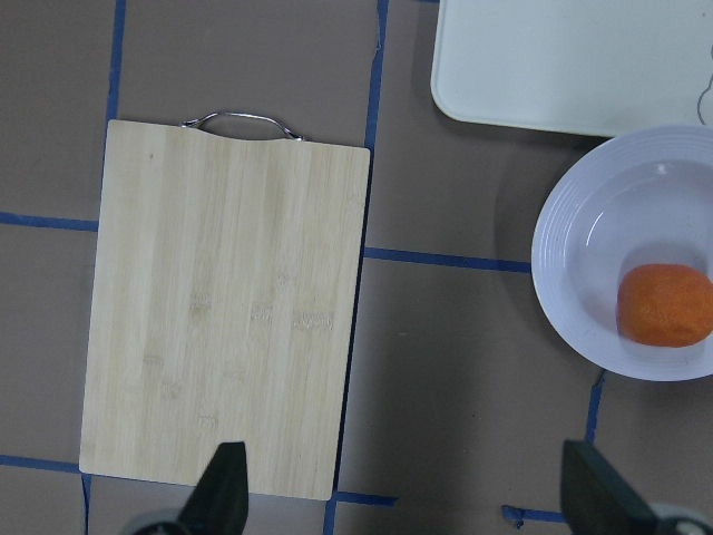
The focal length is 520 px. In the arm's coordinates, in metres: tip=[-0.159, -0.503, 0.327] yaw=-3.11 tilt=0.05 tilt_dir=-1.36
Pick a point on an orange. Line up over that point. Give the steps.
Orange: pixel (664, 307)
Going straight down, the gripper lands at: (376, 310)
Offset right in the picture ~ 0.244 m
Offset up in the picture ~ 0.006 m
Picture right, in the arm's axes = (cos(yaw), sin(yaw)) = (cos(-3.11), sin(-3.11)) = (-1.000, -0.032)
Picture up, in the arm's axes = (-sin(yaw), cos(yaw)) = (0.032, -1.000)
Move = offset right * picture right + offset up * picture up = 0.244 * (-1.000, -0.032) + 0.006 * (0.032, -1.000) = (-0.244, -0.014) m
New position = tip + move = (-0.159, -0.503) + (-0.244, -0.014) = (-0.403, -0.517) m
Length of the move = sqrt((-0.244)**2 + (-0.014)**2) = 0.244 m
Already lined up (within 0.02 m)? 0.244 >= 0.02, so no
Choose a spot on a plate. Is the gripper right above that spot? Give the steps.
Plate: pixel (632, 205)
Going straight down, the gripper lands at: (376, 310)
Offset right in the picture ~ 0.237 m
Offset up in the picture ~ 0.095 m
Picture right, in the arm's axes = (cos(yaw), sin(yaw)) = (cos(-3.11), sin(-3.11)) = (-1.000, -0.032)
Picture up, in the arm's axes = (-sin(yaw), cos(yaw)) = (0.032, -1.000)
Move = offset right * picture right + offset up * picture up = 0.237 * (-1.000, -0.032) + 0.095 * (0.032, -1.000) = (-0.234, -0.103) m
New position = tip + move = (-0.159, -0.503) + (-0.234, -0.103) = (-0.393, -0.606) m
Length of the move = sqrt((-0.234)**2 + (-0.103)**2) = 0.256 m
Lined up (within 0.02 m)? 0.256 >= 0.02, so no
